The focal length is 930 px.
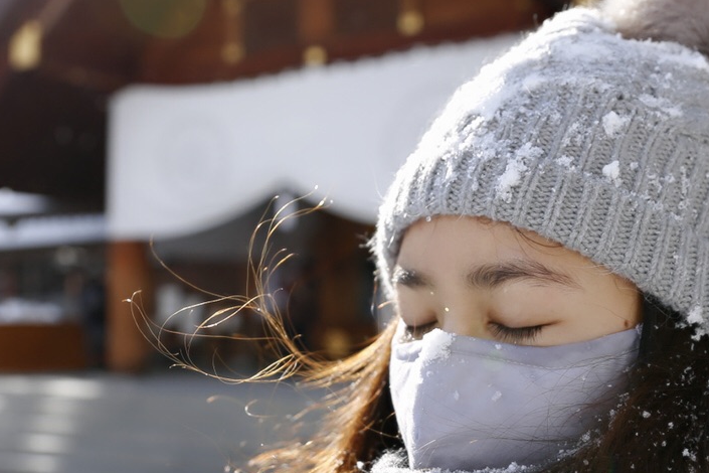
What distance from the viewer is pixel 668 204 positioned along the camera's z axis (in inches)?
42.1

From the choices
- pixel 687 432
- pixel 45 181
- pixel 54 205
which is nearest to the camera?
pixel 687 432

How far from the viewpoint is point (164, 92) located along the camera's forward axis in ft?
30.4

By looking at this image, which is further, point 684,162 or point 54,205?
point 54,205

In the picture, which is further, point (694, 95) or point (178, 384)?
point (178, 384)

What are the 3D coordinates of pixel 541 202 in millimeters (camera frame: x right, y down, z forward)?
(213, -38, 1053)

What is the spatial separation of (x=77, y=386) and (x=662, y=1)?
332 inches

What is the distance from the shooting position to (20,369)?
466 inches

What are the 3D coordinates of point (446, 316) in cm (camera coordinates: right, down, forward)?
(11, 10, 113)

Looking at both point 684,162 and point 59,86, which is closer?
point 684,162

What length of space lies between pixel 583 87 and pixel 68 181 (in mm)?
10828

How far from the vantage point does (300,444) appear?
4.97 feet

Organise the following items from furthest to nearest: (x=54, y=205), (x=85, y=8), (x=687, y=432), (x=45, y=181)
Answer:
(x=54, y=205), (x=45, y=181), (x=85, y=8), (x=687, y=432)

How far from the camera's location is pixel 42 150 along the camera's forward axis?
34.4ft

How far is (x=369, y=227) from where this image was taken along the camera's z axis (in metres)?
10.6

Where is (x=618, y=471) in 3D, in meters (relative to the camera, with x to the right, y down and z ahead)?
(0.27, 0.24, 0.95)

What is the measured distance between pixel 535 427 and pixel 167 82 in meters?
9.24

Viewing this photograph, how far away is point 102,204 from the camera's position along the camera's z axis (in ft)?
41.3

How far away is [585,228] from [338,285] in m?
12.7

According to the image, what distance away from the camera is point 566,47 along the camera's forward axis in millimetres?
1154

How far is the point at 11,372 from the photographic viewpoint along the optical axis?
38.1 ft

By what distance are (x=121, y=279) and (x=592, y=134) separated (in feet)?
30.3

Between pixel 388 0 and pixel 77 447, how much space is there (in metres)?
4.80
